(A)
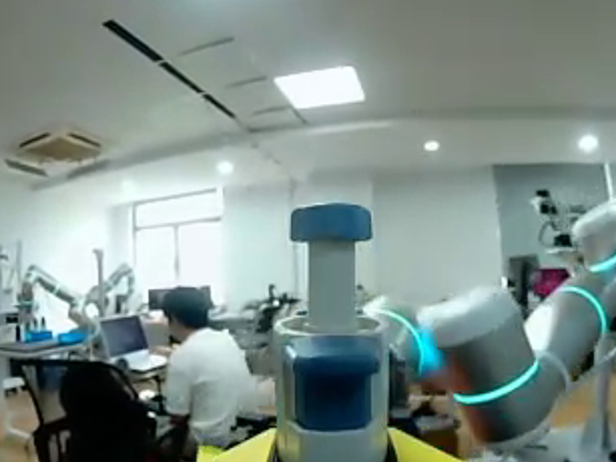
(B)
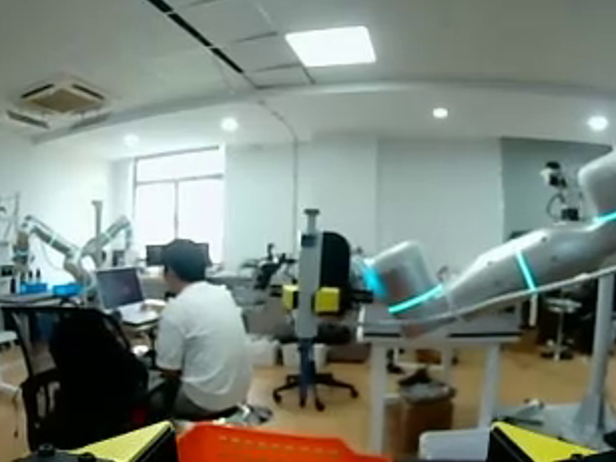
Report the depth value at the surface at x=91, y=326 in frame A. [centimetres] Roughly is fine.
Looks like 260 centimetres.
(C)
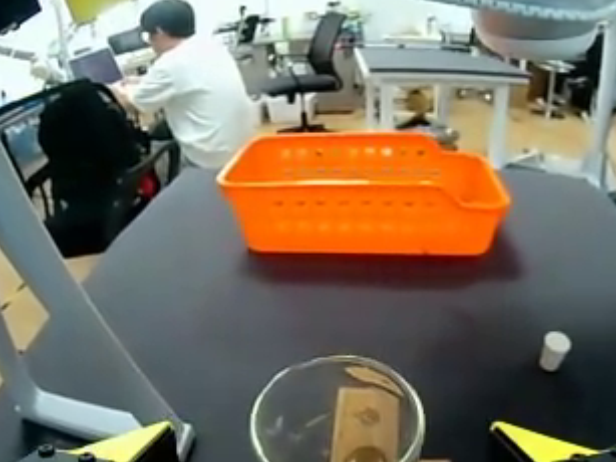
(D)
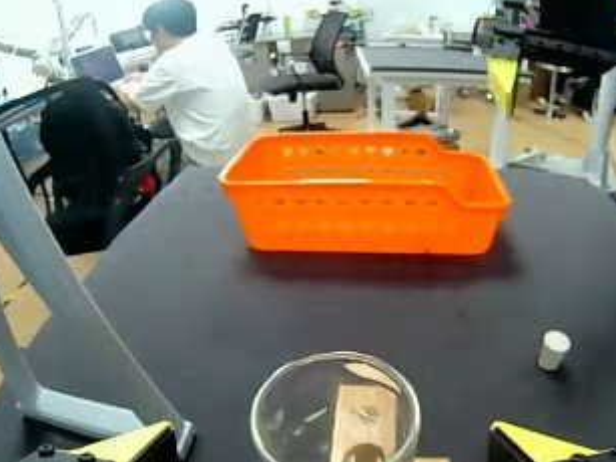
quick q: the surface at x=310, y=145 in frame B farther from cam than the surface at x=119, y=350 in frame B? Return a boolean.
True
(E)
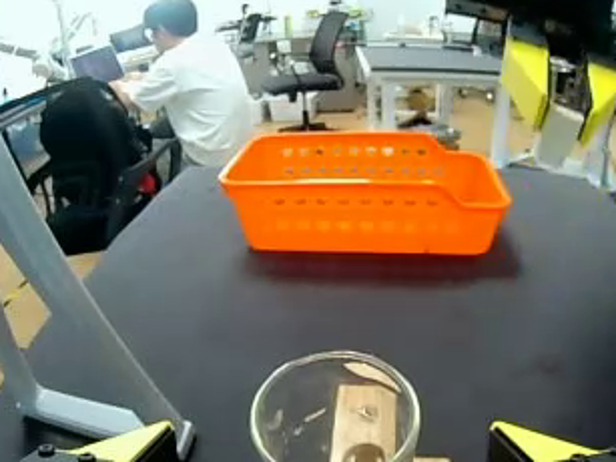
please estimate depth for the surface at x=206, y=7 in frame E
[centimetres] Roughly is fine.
Approximately 474 centimetres.
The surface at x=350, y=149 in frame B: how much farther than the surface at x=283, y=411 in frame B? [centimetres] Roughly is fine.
By about 265 centimetres.
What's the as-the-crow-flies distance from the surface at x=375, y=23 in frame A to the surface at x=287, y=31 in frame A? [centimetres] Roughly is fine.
Approximately 53 centimetres.
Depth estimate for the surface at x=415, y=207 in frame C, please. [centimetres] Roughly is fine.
Looks like 40 centimetres.
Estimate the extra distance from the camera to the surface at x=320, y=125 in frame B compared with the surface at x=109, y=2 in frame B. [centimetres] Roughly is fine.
Around 275 centimetres, I think.
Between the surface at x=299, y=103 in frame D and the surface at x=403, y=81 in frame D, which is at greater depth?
The surface at x=299, y=103 in frame D, by depth.
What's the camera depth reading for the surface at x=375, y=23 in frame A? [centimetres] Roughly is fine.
I'd estimate 233 centimetres.
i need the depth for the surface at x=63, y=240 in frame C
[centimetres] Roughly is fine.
I'd say 116 centimetres.
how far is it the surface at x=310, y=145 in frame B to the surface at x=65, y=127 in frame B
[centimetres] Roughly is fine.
Best guess: 311 centimetres.
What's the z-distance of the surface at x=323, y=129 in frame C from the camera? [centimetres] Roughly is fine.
Around 307 centimetres.
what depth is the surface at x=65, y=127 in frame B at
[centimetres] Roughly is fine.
Its depth is about 443 centimetres.
